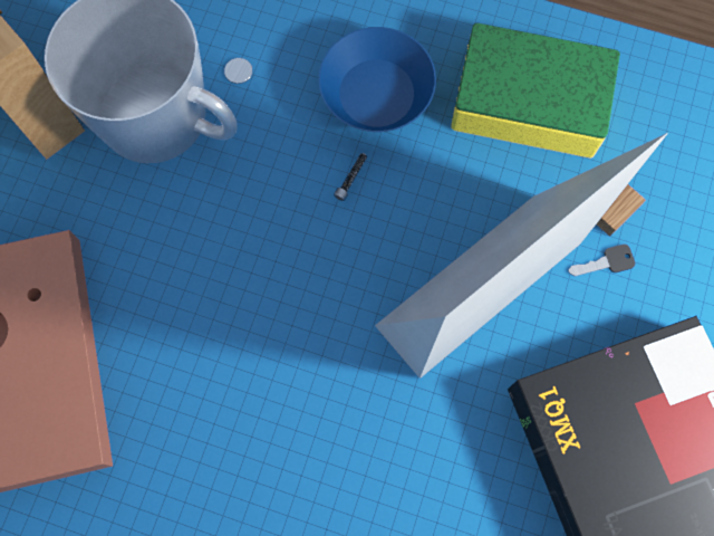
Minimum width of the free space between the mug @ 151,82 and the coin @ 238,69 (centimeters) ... 2.2
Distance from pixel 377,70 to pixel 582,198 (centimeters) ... 25.2
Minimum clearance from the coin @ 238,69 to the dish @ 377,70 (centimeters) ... 5.9
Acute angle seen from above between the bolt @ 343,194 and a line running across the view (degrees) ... 61
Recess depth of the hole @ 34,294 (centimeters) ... 1.3
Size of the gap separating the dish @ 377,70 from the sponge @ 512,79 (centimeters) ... 1.7
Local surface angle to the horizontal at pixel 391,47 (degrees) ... 58
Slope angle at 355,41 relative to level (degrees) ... 58
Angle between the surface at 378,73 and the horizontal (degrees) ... 0
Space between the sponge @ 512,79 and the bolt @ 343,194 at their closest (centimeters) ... 6.6
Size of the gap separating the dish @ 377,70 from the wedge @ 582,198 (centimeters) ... 9.5
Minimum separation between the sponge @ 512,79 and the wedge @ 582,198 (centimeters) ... 3.7
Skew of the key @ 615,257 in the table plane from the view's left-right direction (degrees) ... 15
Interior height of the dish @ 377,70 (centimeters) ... 2.1
